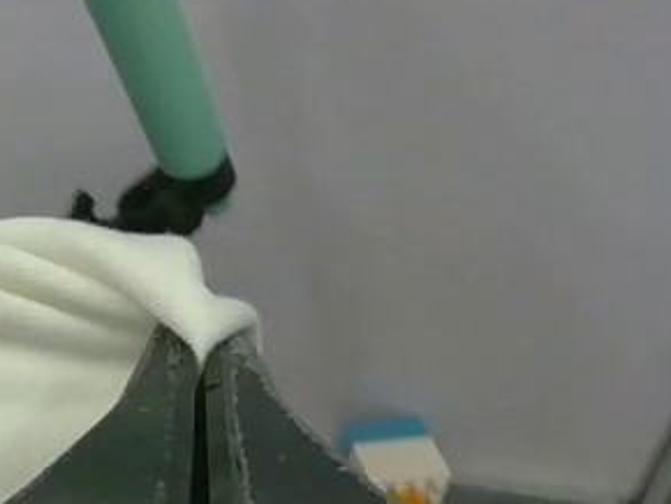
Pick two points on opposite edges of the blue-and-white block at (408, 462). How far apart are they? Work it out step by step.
Real size ≈ 8.1 cm
Endpoints: (365, 419), (444, 498)
Apparent size = √((444 − 365)² + (498 − 419)²) = 112 px
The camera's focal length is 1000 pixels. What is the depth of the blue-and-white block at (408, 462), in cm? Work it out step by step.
Distance = focal length × real size / apparent size = 1000 × 8.1 / 112 = 72.3 cm
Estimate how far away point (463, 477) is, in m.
0.78
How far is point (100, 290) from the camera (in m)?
0.16
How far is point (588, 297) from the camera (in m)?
0.69
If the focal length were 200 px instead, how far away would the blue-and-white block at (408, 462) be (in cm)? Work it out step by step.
Distance = focal length × real size / apparent size = 200 × 8.1 / 112 = 14.5 cm
